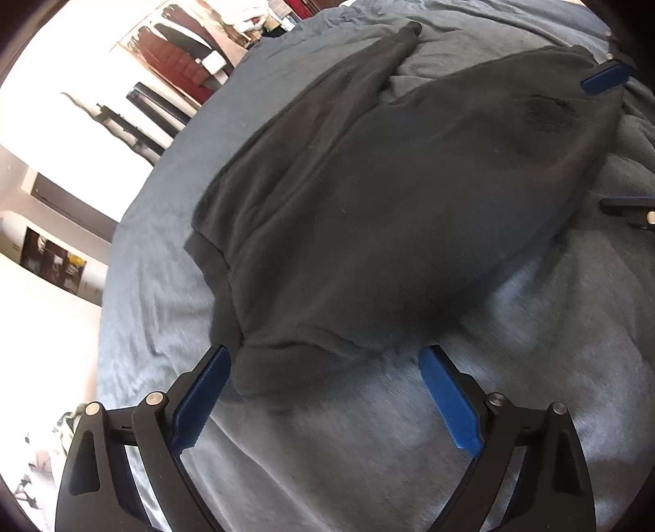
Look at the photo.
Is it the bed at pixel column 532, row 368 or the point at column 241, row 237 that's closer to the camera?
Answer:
the bed at pixel column 532, row 368
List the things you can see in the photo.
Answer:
Gripper fingers with blue pads, a dark garment, a blue-grey bed cover, hanging clothes, and white walls.
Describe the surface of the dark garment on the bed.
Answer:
It is plain dark grey and soft-looking, with folds and a darker patch near one end.
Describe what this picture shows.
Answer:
A robot's black gripper fingers with blue pads reach over a dark grey garment lying on a bed with a blue-grey cover, with clothes hanging in the background.
